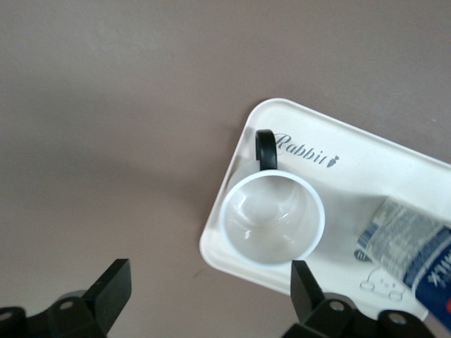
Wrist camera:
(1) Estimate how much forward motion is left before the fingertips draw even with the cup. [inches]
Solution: 6.6 inches
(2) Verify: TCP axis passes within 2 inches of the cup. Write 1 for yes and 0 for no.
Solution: 0
